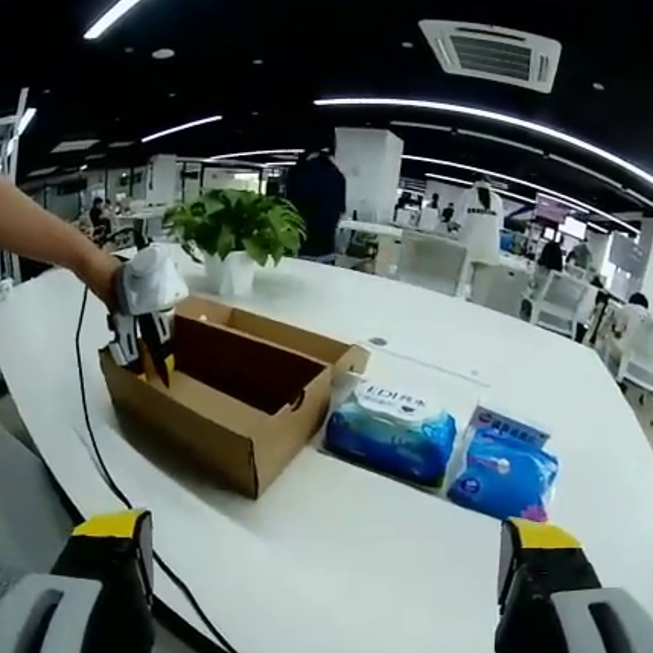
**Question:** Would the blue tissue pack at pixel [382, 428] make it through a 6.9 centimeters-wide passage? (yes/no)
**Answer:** no

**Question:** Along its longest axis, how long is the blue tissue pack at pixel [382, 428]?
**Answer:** 14.4 centimeters

